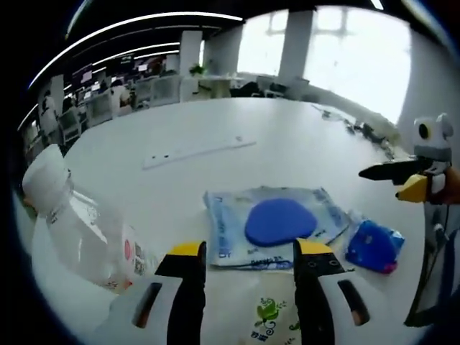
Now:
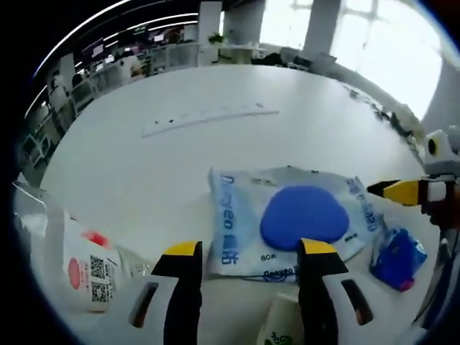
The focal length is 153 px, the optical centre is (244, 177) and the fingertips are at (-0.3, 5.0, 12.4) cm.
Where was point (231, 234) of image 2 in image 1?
[224, 237]
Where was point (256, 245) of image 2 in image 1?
[243, 243]
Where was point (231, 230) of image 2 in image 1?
[224, 234]
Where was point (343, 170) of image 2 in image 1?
[311, 184]
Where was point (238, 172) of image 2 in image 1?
[225, 194]
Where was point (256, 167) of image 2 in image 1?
[237, 189]
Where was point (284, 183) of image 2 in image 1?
[260, 199]
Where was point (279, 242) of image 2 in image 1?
[260, 240]
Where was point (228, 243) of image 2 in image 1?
[222, 243]
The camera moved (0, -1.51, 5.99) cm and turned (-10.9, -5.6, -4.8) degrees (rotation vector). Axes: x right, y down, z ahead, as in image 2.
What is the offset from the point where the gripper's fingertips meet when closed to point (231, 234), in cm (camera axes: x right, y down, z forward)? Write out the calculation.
Match in image 1: (224, 237)
Lens distortion: small
Without the rotation = (224, 237) rotated by (10.9, 5.6, 4.8) degrees = (236, 204)
Parallax in y = 204 - 234 = -30 px
Pixels from centre = 204 - 177 = 27 px
Depth = (focal length × move down - pixels from centre × move ahead) / parallax = (153 × (-1.51) - 27 × 5.99) / (-30) = (-231.03 - 161.73) / (-30) = -392.76 / (-30) = 13.1 cm
Right of the camera ≈ -1.2 cm
Down from the camera ≈ 5.2 cm
Offset = (right, down, depth) - fingertips = (-1.2, 5.2, 13.1) - (-0.3, 5.0, 12.4) = (-0.9, 0.2, 0.7) cm
Would closing now pinch that exact spot? maybe
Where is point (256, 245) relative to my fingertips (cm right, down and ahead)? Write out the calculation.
Match in image 1: (243, 243)
Lens distortion: small
Without the rotation = (243, 243) rotated by (10.9, 5.6, 4.8) degrees = (254, 211)
Parallax in y = 211 - 245 = -34 px
Pixels from centre = 211 - 177 = 34 px
Depth = (focal length × move down - pixels from centre × move ahead) / parallax = (153 × (-1.51) - 34 × 5.99) / (-34) = (-231.03 - 203.66) / (-34) = -434.69 / (-34) = 12.8 cm
Right of the camera ≈ 1.0 cm
Down from the camera ≈ 6.1 cm
Offset = (right, down, depth) - fingertips = (1.0, 6.1, 12.8) - (-0.3, 5.0, 12.4) = (1.3, 1.1, 0.4) cm
Would closing now pinch that exact spot? maybe
